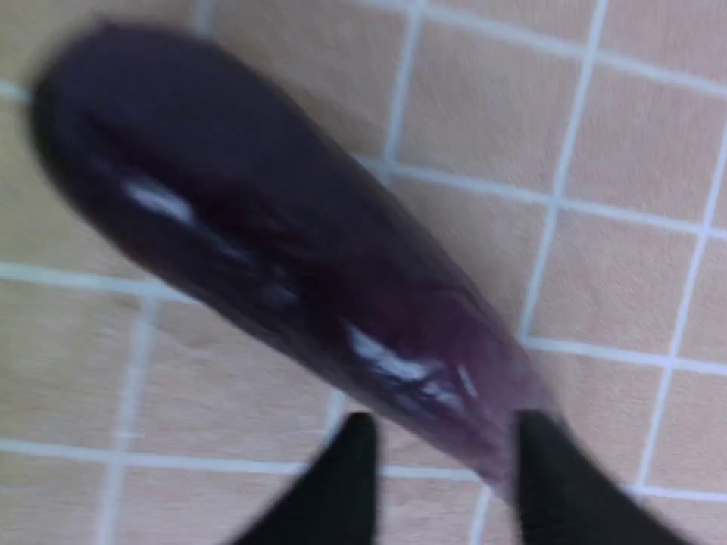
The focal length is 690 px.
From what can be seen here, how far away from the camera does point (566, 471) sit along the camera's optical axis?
90 mm

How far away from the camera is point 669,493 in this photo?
214 mm

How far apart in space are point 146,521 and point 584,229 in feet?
0.470

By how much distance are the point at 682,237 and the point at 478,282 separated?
0.221 ft

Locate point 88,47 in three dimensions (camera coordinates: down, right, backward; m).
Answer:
(-0.043, -0.052, -0.138)

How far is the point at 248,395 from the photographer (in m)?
0.184

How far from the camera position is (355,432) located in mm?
104

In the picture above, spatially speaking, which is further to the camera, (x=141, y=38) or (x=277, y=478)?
(x=277, y=478)

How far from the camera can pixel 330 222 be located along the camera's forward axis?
0.144 metres

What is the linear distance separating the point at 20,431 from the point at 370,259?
0.098 m

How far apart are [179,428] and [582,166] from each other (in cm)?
13.2

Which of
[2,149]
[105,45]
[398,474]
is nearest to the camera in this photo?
[105,45]

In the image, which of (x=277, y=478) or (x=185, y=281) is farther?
(x=277, y=478)

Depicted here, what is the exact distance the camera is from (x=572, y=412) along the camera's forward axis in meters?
0.204

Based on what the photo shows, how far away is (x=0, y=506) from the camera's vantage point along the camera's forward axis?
17.6 centimetres

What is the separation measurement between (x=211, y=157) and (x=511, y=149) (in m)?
0.089

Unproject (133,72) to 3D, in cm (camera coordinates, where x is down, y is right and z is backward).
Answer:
(-3.8, -4.3, -13.7)

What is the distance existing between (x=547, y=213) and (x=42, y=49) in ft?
0.438

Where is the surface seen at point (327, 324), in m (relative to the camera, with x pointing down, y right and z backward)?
(0.011, -0.008, -0.146)

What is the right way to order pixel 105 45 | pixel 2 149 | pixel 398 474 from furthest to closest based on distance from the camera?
pixel 398 474
pixel 2 149
pixel 105 45

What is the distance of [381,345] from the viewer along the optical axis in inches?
5.81

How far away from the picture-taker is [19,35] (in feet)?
0.544

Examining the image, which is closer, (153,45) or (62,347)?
(153,45)
